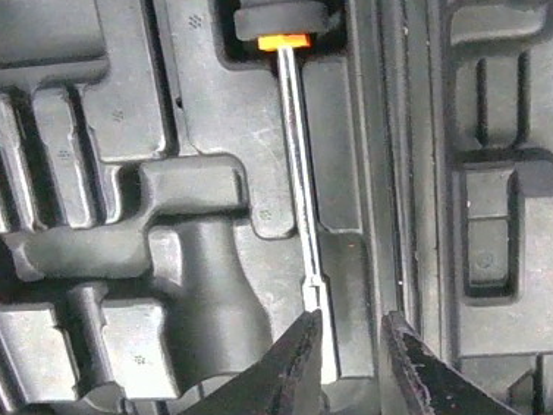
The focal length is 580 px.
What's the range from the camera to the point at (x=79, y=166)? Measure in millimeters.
185 mm.
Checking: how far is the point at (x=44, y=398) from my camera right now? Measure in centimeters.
21.2 cm.
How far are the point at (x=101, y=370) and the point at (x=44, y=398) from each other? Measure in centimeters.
2.1 cm.
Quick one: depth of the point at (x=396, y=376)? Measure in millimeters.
96 mm.
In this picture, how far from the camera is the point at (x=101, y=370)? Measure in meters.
0.217 m.
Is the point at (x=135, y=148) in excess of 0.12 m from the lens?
Yes.
